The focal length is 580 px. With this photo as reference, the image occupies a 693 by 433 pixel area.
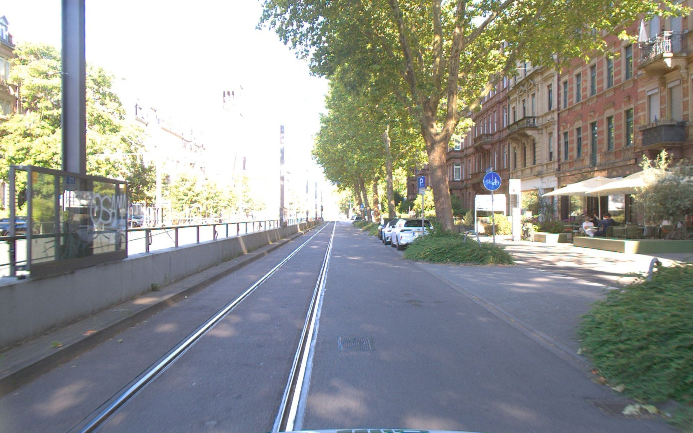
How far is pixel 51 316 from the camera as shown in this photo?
680cm

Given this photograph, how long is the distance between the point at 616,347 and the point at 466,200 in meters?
68.5

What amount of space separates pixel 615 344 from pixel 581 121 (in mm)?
36201

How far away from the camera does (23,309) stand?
6237 millimetres

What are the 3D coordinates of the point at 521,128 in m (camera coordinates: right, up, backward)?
(13.77, 6.54, -47.41)

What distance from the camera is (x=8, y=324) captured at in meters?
5.93

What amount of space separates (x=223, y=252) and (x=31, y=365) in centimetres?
1190

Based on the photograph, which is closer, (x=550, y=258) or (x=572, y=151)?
(x=550, y=258)

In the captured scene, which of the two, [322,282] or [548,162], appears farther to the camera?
[548,162]

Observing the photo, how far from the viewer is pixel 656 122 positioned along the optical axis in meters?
27.4

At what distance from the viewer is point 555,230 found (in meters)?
32.8

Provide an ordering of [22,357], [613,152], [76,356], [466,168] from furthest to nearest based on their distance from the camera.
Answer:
[466,168], [613,152], [76,356], [22,357]

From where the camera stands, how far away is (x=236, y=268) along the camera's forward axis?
53.9 ft

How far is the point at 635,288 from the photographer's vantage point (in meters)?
7.13

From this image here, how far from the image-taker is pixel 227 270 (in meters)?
15.0

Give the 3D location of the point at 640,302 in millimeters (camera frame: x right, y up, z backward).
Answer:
(3329, -980, -6720)

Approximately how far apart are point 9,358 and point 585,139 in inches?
1509

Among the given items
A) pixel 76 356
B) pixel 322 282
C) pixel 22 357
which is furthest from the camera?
pixel 322 282

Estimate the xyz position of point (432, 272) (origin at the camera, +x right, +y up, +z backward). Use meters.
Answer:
(2.21, -1.56, -16.00)

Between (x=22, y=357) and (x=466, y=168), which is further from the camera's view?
(x=466, y=168)

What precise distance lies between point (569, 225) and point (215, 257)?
70.2 ft

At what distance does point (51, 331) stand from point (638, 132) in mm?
31897

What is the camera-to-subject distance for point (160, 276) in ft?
36.4
